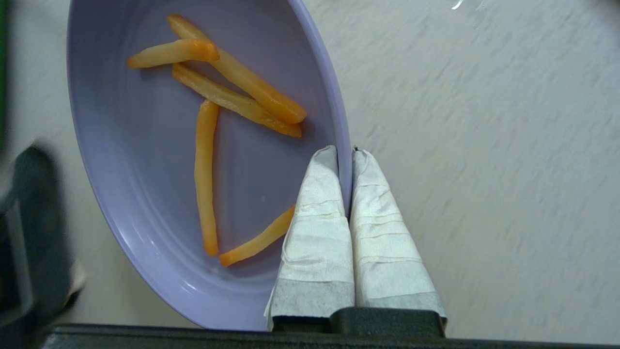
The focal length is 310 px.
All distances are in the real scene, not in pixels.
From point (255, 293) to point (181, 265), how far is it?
0.185 feet

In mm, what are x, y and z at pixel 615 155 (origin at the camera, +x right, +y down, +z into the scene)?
(182, -12, 183)

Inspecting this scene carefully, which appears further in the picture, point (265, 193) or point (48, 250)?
point (48, 250)

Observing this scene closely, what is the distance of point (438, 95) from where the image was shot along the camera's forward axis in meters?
0.202

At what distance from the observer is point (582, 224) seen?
19.0cm

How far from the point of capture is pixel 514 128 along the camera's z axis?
0.194 meters

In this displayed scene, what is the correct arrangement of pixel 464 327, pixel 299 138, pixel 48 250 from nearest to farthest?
pixel 299 138 → pixel 464 327 → pixel 48 250

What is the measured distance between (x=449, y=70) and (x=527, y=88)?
1.88 inches

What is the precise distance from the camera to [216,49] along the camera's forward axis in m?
0.168

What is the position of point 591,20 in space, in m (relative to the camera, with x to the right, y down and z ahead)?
(0.163, -0.090, 0.177)

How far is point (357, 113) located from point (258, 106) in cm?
7.9

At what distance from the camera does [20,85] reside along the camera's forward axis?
0.312 meters

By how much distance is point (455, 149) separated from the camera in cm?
20.3

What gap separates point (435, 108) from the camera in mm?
204

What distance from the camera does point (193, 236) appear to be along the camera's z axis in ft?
0.681

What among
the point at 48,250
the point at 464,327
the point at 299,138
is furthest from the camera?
the point at 48,250

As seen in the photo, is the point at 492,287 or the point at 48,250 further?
the point at 48,250

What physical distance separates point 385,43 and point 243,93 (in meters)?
0.103

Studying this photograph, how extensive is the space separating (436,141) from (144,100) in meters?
0.196

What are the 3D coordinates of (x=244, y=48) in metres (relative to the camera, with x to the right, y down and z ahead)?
(-0.036, -0.067, 0.163)

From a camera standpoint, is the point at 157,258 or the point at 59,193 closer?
the point at 157,258

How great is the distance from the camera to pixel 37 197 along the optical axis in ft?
0.923

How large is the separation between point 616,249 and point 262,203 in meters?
0.218
